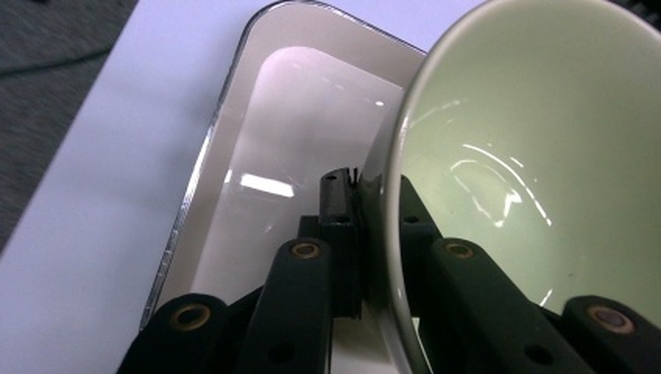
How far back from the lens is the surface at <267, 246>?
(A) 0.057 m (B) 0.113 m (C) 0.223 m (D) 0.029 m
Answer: B
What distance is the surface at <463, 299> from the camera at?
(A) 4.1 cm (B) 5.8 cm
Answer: B
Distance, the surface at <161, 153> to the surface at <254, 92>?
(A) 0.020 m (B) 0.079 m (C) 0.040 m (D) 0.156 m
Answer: C
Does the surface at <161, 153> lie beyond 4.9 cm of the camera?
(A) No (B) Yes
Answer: B
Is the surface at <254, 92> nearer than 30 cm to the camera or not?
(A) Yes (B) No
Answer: A
